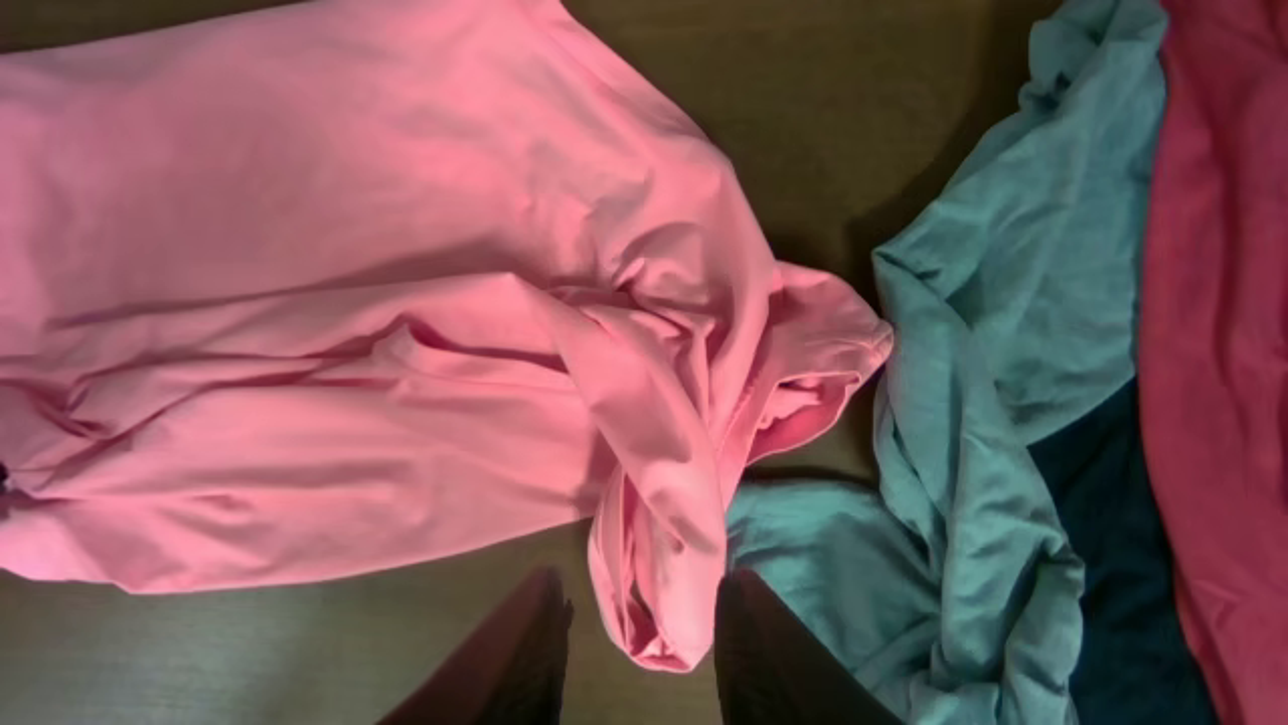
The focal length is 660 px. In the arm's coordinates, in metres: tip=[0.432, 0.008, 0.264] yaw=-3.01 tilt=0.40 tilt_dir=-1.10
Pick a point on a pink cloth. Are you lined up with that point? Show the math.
Pink cloth: at (413, 325)
Going straight down, the gripper lands at: (702, 416)
Error right in the image: about -0.155 m
Error up in the image: about 0.039 m
Image right, in the arm's axes = (cos(yaw), sin(yaw)) = (cos(-3.01), sin(-3.01)) = (-0.991, -0.131)
Image up, in the arm's axes = (-sin(yaw), cos(yaw)) = (0.131, -0.991)
Move = error right * image right + error up * image up = -0.155 * (-0.991, -0.131) + 0.039 * (0.131, -0.991) = (0.159, -0.018) m
Target = tip + move = (0.432, 0.008) + (0.159, -0.018) = (0.591, -0.010) m
Distance to move = sqrt(0.159^2 + (-0.018)^2) = 0.160 m
Lined up (within 0.02 m)? 0.160 >= 0.02, so no
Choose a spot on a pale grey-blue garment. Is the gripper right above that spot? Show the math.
Pale grey-blue garment: at (1009, 270)
Going straight down, the gripper lands at: (702, 416)
Error right in the image: about 0.142 m
Error up in the image: about 0.067 m
Image right, in the arm's axes = (cos(yaw), sin(yaw)) = (cos(-3.01), sin(-3.01)) = (-0.991, -0.131)
Image up, in the arm's axes = (-sin(yaw), cos(yaw)) = (0.131, -0.991)
Move = error right * image right + error up * image up = 0.142 * (-0.991, -0.131) + 0.067 * (0.131, -0.991) = (-0.132, -0.085) m
Target = tip + move = (0.432, 0.008) + (-0.132, -0.085) = (0.300, -0.077) m
Distance to move = sqrt((-0.132)^2 + (-0.085)^2) = 0.157 m
Lined up (within 0.02 m)? 0.157 >= 0.02, so no
